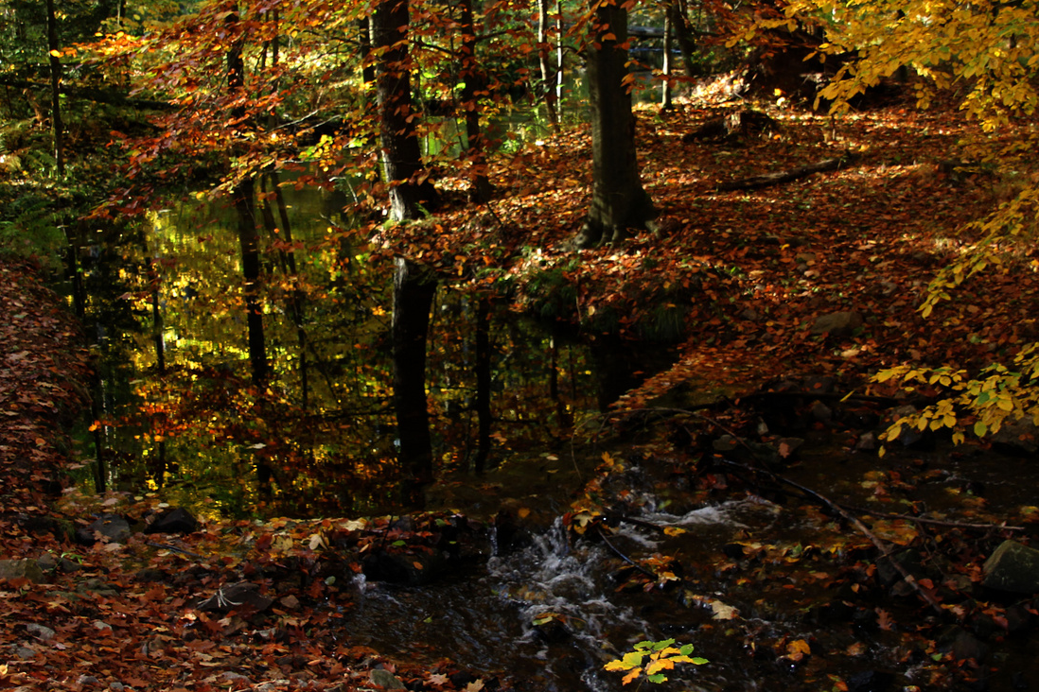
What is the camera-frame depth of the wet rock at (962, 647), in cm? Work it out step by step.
Edges: (939, 636), (985, 659)
Actual size parallel to the image plane ≈ 31.8 cm
Apparent size = √((985 − 939)² + (659 − 636)²) = 51 px
Focal length ≈ 850 px
Distance = focal length × actual size / apparent size = 850 × 31.8 / 51 = 530.0 cm
